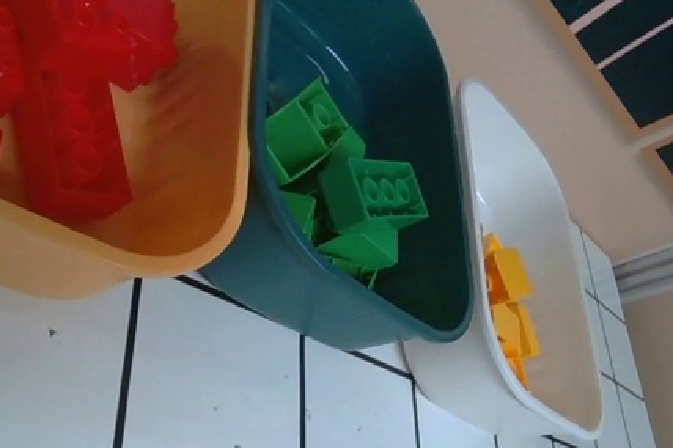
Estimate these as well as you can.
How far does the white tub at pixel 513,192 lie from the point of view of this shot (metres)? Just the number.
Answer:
0.517
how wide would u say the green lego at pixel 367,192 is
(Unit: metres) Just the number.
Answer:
0.032
